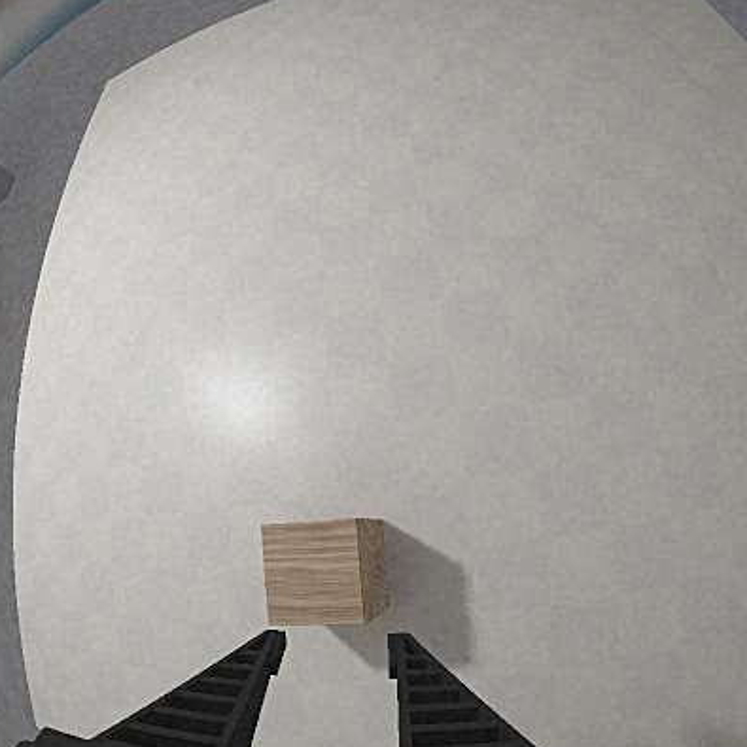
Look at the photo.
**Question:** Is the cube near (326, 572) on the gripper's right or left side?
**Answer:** Left

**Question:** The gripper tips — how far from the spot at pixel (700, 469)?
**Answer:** 222 mm

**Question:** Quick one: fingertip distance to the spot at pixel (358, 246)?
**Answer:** 259 mm

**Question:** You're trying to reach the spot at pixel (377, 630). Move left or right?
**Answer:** Right

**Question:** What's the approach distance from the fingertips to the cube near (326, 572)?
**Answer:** 80 mm

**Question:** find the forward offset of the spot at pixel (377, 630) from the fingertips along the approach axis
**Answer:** 110 mm

